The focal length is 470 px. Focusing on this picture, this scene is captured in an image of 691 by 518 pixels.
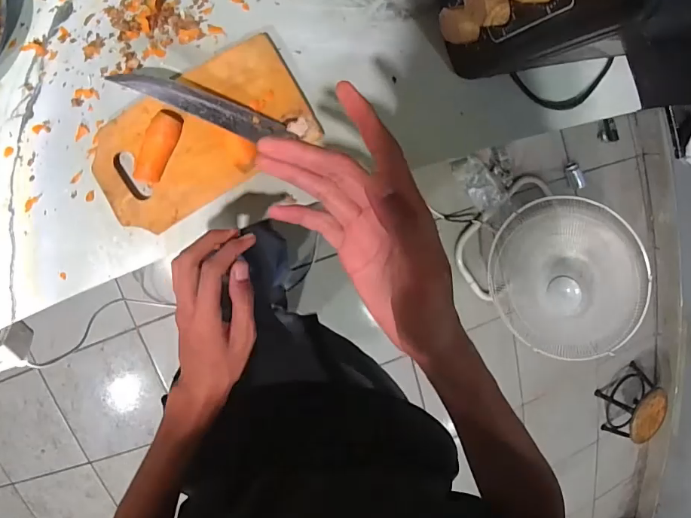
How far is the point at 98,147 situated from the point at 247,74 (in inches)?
6.90

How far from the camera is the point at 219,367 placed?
0.38 m

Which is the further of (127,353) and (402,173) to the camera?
(127,353)

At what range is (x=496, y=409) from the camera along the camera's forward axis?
301 mm

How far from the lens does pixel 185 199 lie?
0.46 meters

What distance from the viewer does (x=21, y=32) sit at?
15.52 inches

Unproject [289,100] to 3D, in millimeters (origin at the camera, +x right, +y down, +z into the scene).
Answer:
(-55, -169, 469)

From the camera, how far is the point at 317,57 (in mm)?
475

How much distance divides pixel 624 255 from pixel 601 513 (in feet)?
5.62

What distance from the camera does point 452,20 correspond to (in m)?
0.42

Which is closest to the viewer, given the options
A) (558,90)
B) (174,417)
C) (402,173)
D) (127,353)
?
(402,173)

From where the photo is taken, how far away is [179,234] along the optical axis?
0.47m

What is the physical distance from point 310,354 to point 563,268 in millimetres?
947

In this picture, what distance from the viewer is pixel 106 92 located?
1.423 feet

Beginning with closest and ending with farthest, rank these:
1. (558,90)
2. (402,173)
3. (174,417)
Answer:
1. (402,173)
2. (174,417)
3. (558,90)

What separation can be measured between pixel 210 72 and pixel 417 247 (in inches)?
12.93

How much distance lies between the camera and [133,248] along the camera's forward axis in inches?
18.32

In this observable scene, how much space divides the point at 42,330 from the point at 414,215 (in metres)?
1.39

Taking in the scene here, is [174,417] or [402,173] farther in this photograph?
[174,417]

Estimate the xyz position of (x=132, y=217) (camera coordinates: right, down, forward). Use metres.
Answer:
(-0.220, -0.048, 0.447)

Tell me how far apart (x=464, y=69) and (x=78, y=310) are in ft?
4.15

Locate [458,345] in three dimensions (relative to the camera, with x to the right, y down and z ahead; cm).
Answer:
(7.0, 5.2, 27.5)
